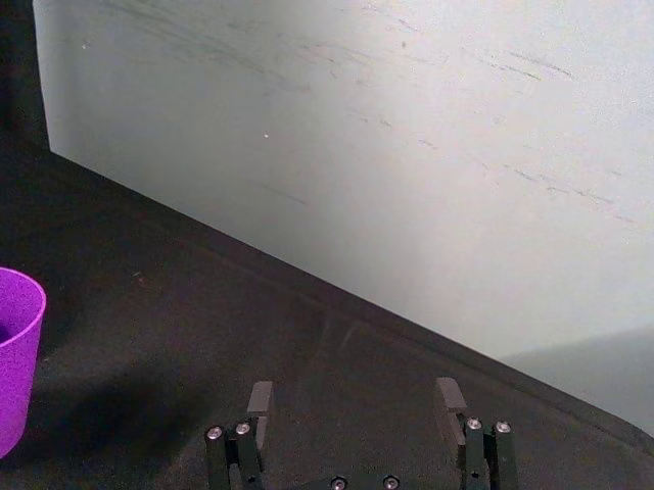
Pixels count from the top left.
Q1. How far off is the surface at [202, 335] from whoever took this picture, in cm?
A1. Around 31.4 centimeters.

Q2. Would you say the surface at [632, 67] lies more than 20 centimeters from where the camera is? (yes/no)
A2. Yes.

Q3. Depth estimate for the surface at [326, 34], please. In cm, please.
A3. Around 62.6 centimeters.

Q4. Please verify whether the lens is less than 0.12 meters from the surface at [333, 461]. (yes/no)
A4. No.

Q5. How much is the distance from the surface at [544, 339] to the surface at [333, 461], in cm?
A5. Around 57.2 centimeters.

